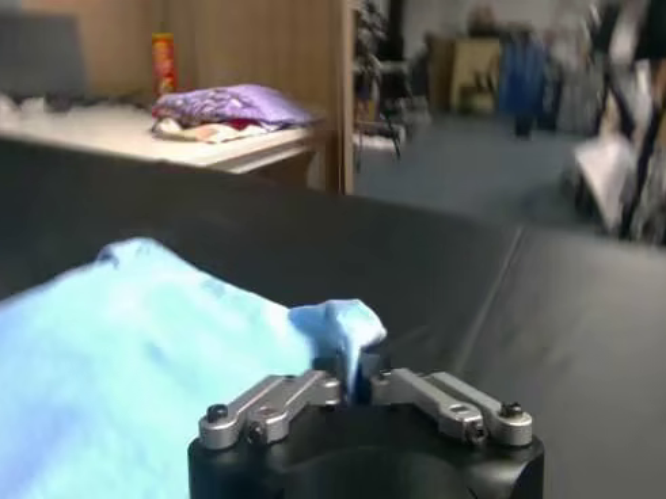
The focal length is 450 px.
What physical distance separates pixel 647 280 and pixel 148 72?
157.1 cm

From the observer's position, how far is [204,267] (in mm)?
403

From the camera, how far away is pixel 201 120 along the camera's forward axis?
87.0cm

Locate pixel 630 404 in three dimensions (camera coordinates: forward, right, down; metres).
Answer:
(0.205, 0.137, 0.072)

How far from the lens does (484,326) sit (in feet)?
0.887

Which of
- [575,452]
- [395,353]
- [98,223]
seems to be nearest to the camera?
[575,452]

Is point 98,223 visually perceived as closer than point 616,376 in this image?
No

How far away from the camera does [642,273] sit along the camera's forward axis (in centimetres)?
28.5

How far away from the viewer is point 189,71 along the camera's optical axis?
1436 mm

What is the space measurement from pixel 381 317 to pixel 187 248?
0.767 ft

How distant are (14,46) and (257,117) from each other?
2.917 ft

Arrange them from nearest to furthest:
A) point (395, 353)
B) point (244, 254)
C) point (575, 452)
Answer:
point (575, 452), point (395, 353), point (244, 254)

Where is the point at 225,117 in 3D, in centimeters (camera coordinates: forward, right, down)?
(90.4, -21.7, -26.6)

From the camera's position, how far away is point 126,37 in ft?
4.693

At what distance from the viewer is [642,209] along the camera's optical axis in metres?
1.863

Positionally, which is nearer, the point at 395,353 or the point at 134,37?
the point at 395,353

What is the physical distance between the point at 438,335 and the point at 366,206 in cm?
20.8

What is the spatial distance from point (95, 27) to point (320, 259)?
1.399 meters

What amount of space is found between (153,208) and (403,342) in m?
0.407

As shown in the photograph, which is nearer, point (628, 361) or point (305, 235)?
point (628, 361)

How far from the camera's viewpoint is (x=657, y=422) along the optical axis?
0.195 metres

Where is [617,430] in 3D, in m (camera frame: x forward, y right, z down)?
(0.195, 0.125, 0.080)

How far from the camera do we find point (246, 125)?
0.940 m
